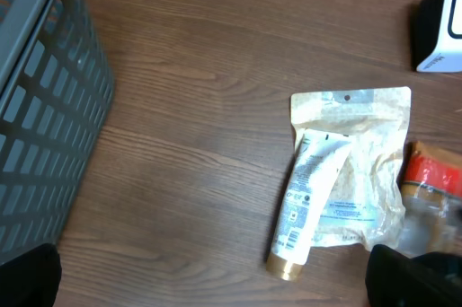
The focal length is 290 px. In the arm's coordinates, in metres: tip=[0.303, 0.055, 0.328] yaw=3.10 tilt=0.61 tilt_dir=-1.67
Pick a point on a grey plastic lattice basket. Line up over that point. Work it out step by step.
Grey plastic lattice basket: at (17, 73)
Spot straight below the gripper: (198, 216)
Gap right in the picture ≈ -0.123 m
Gap up in the picture ≈ 0.101 m
Picture right, in the arm's axes = (cos(yaw), sin(yaw)) = (cos(3.10), sin(3.10)) = (-0.999, 0.042)
Picture up, in the arm's axes = (-sin(yaw), cos(yaw)) = (-0.042, -0.999)
Move = gap right × picture right + gap up × picture up = -0.123 × (-0.999, 0.042) + 0.101 × (-0.042, -0.999) = (0.119, -0.106) m
Target = tip + move = (0.303, 0.055) + (0.119, -0.106) = (0.422, -0.051) m
Length of the move = √(0.119² + (-0.106)²) = 0.159 m
Lined up before the move (within 0.02 m)? 0.159 ≥ 0.02, so no
